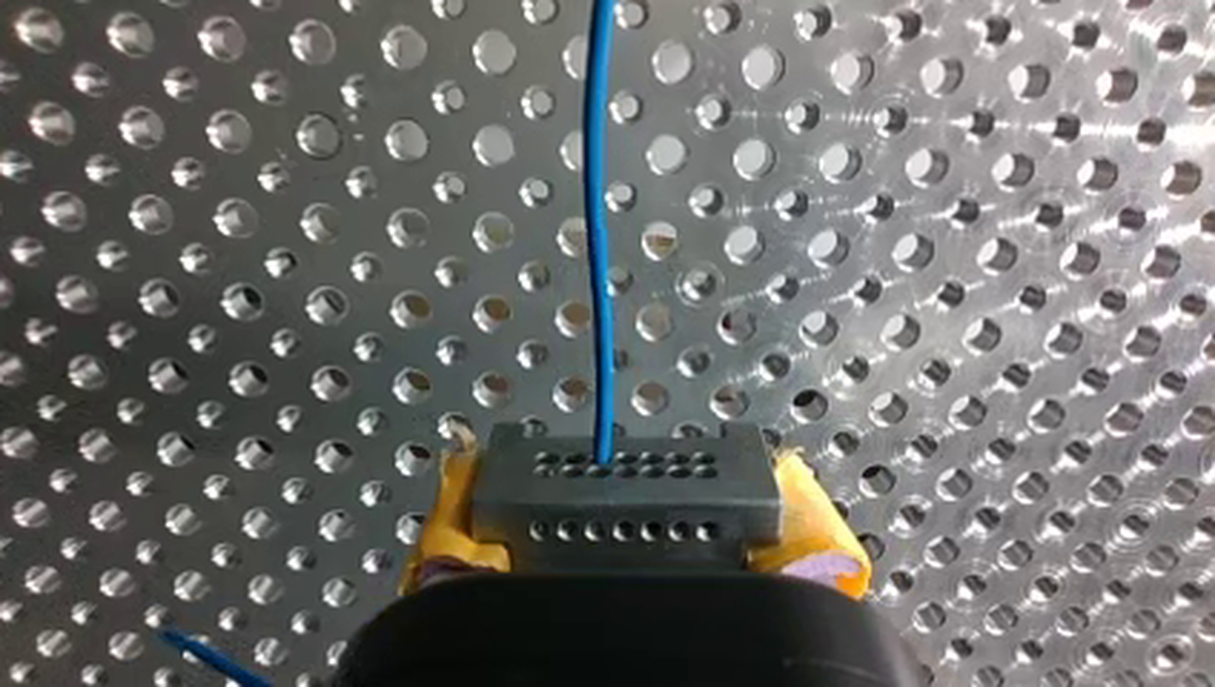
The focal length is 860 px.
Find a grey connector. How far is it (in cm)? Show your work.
Location: (631, 479)
Endpoints: (474, 498), (778, 498)
Size in the image = 778 - 474 = 304 px
Real size ~ 4.3 cm
Depth = focal length * real size / size in the image = 860 * 4.3 / 304 = 12.2 cm
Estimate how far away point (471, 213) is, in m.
0.204
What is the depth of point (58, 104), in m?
0.196
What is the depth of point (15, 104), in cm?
19.6
